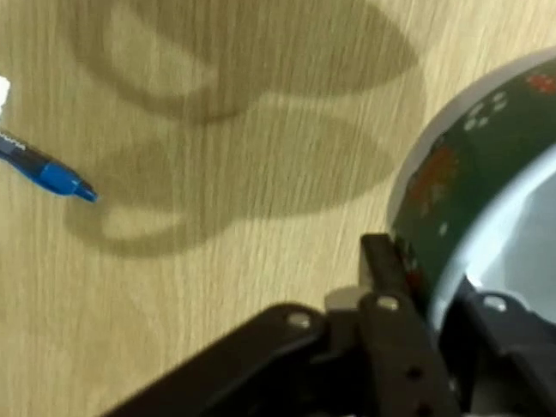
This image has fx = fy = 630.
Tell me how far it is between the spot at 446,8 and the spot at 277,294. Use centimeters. roughly 16.3 centimeters
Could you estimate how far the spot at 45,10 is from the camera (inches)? Close to 10.9 inches.
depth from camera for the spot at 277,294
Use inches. It's roughly 13.0 inches from the lens.
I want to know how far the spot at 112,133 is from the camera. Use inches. I'd say 11.8 inches.
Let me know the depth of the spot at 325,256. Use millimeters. Approximately 317 millimeters.
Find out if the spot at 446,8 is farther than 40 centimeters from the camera No.
